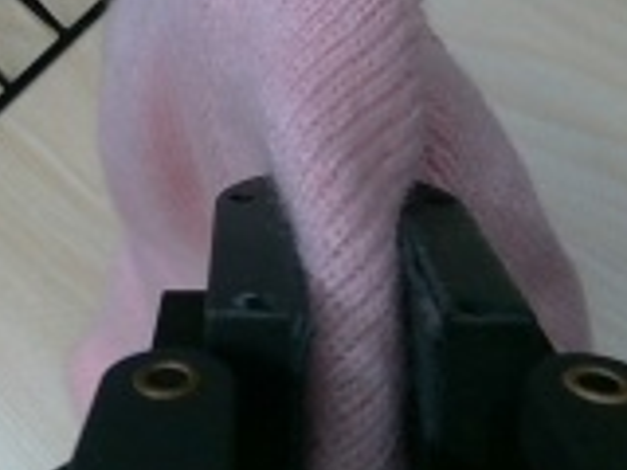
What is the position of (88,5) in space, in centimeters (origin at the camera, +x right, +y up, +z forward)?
(-9.3, 9.5, 34.0)

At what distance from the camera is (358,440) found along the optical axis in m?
0.084

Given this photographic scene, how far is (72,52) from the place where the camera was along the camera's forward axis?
33.4cm

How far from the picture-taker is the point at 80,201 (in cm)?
31.1

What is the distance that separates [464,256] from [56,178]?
0.256 m

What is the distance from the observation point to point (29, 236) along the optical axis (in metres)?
0.310

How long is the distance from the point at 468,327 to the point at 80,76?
28.3 cm

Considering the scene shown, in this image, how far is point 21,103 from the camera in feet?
1.084

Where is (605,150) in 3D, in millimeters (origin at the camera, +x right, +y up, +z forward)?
(95, 28, 287)

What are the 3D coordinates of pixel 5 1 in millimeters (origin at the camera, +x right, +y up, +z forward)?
(-132, 100, 348)

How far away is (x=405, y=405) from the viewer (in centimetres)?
8.7

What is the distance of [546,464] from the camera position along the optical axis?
0.066 metres

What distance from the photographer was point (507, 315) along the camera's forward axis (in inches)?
3.08

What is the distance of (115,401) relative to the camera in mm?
68

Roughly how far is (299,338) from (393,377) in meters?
0.012

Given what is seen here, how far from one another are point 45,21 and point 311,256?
0.289 meters
